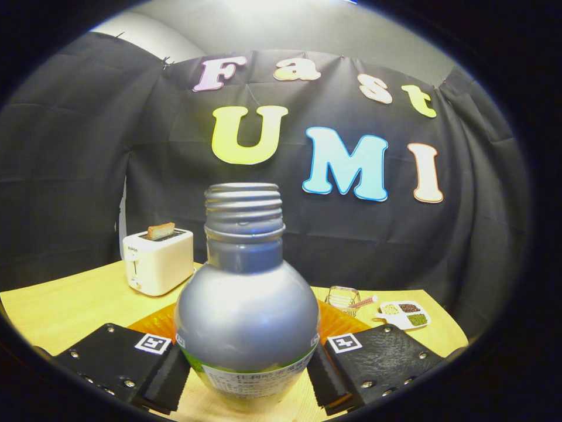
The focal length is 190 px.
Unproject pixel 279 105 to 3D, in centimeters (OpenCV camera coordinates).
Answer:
(1.4, -52.4, 72.1)

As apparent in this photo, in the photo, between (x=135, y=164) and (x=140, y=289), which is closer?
(x=140, y=289)

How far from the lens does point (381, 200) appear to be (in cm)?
67.8

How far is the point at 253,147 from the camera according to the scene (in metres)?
0.721

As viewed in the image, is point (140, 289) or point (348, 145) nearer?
point (140, 289)

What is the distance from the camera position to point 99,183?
63.6 centimetres

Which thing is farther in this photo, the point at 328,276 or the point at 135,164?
the point at 135,164

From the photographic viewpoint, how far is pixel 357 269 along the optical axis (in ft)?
2.241

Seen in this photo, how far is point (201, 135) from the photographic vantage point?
74.9cm

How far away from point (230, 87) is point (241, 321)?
1.045m

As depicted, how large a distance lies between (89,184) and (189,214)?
0.581m

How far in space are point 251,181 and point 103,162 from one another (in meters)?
0.800

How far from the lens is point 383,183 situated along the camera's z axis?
0.678 metres

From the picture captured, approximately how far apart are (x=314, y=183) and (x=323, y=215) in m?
0.142

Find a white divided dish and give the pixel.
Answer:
[404,315]

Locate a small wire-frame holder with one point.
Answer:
(342, 296)

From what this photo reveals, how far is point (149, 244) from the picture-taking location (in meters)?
0.368

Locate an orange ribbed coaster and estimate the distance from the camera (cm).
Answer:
(157, 322), 7.3 cm

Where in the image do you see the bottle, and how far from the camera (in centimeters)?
(246, 316), 6.2 centimeters

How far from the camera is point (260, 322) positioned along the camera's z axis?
2.41 inches

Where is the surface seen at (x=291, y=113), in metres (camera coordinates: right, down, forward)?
(0.060, -0.467, 0.716)
